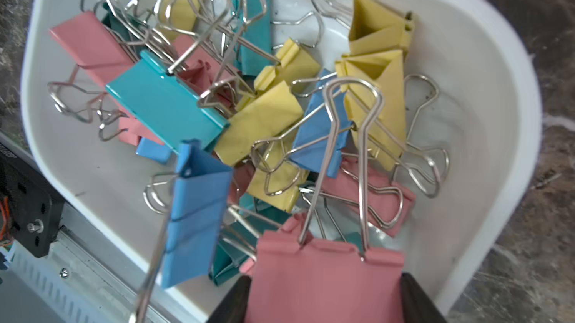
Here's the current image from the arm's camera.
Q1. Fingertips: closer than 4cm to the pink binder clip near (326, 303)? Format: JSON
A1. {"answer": true}

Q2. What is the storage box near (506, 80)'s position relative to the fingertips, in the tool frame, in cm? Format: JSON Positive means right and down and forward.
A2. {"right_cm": 5.7, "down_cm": -6.8, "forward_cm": 1.9}

